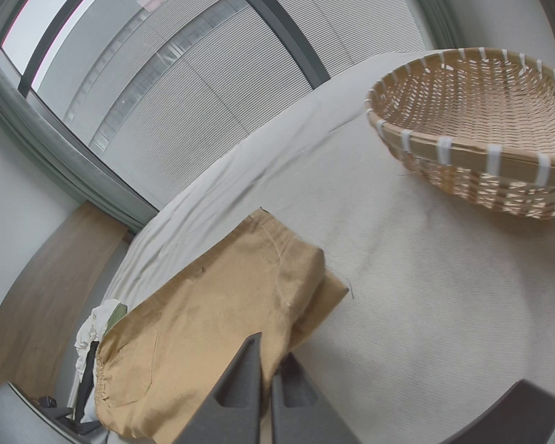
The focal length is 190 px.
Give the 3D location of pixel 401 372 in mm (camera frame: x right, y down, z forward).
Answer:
(80, 91, 82)

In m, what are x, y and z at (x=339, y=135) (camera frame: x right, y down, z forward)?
(0.121, -0.169, 0.339)

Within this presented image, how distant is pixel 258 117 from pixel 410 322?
1211 mm

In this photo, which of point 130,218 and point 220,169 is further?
point 130,218

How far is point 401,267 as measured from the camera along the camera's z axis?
0.129 metres

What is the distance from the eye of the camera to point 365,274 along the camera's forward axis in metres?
0.145

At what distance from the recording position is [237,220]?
34.5 centimetres

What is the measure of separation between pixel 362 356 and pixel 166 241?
61.5 centimetres

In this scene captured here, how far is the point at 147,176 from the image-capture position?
1.076 meters

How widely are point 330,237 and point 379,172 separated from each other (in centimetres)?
10.7

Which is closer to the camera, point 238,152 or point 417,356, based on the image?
point 417,356

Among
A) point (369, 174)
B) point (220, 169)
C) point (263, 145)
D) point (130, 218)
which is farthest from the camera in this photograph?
point (130, 218)

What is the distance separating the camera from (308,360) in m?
0.121

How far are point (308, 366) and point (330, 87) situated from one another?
92.8 centimetres

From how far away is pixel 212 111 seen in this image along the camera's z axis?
0.990 m

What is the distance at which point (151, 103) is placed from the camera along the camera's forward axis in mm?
861

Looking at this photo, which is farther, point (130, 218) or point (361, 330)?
point (130, 218)

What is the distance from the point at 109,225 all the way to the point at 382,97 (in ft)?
5.058

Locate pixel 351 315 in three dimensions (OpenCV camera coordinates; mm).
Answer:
(58, 71, 128)

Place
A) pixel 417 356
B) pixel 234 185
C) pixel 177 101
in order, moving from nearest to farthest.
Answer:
1. pixel 417 356
2. pixel 234 185
3. pixel 177 101

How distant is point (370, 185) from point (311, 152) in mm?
177

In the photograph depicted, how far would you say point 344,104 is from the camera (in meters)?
0.444

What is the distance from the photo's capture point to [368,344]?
0.106 meters
